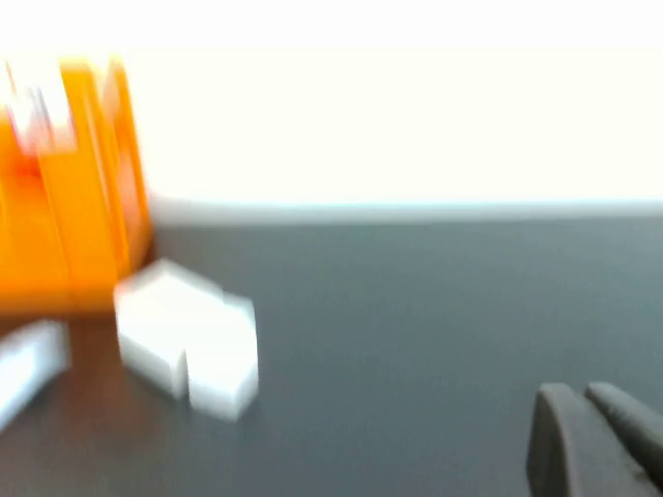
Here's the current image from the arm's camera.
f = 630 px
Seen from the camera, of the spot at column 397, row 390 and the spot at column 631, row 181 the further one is the spot at column 631, row 181.
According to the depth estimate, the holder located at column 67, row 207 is 16.8in from the camera.
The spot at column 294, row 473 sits 12.9in from the camera.
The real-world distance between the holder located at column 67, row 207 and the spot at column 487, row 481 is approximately 12.4in.
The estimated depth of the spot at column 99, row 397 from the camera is 14.7in.
